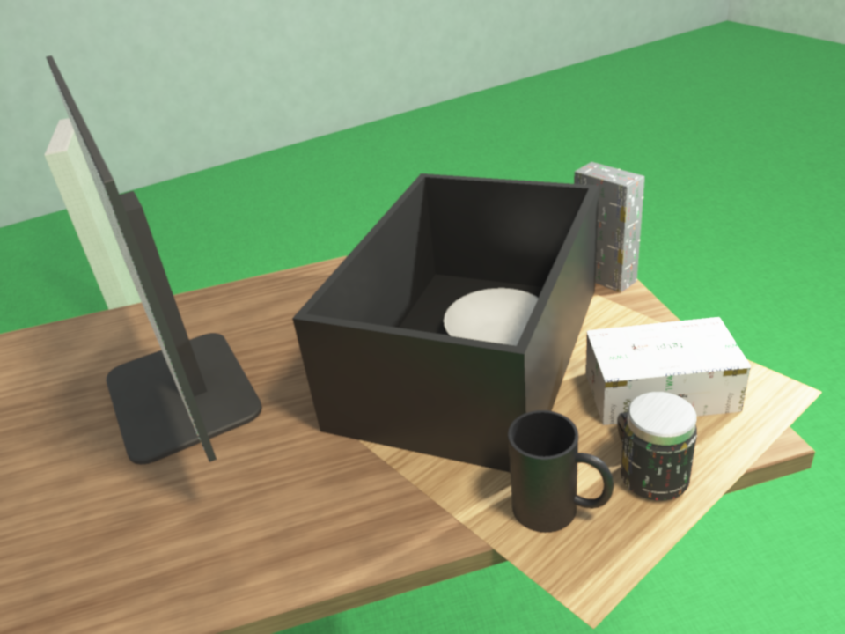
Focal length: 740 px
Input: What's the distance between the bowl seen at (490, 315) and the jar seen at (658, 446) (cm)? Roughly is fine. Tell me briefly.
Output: Looks like 38 centimetres.
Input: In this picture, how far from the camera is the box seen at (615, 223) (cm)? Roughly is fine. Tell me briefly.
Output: The camera is 102 centimetres from the box seen at (615, 223).
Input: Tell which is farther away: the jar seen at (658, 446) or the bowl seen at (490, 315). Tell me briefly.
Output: Probably the bowl.
